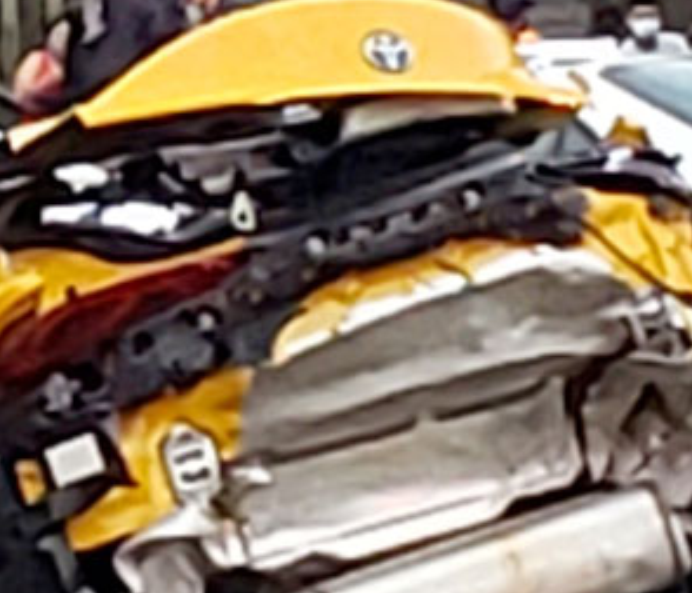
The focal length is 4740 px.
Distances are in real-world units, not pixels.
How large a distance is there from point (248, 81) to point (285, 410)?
1.97 ft

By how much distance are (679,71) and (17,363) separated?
25.3 ft

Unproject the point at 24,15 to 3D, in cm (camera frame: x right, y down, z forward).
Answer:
(-276, -242, 4075)

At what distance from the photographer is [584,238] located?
28.8 feet

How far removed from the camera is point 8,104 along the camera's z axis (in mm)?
11941

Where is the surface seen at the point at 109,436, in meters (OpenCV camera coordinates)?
(-0.42, 0.25, 8.36)

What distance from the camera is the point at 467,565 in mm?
8590

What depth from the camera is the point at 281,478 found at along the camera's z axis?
28.0 ft

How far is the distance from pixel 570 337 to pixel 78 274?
36.7 inches

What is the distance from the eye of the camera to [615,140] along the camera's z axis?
30.6 ft

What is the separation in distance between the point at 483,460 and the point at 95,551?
0.79 metres

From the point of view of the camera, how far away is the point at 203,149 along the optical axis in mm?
8578

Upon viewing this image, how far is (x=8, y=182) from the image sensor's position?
8575 mm

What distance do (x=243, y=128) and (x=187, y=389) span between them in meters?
0.49

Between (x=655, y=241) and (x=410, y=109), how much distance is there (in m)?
0.64

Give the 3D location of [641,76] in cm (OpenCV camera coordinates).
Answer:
(98, -73, 1581)

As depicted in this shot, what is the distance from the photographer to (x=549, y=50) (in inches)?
627

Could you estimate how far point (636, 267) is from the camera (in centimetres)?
882
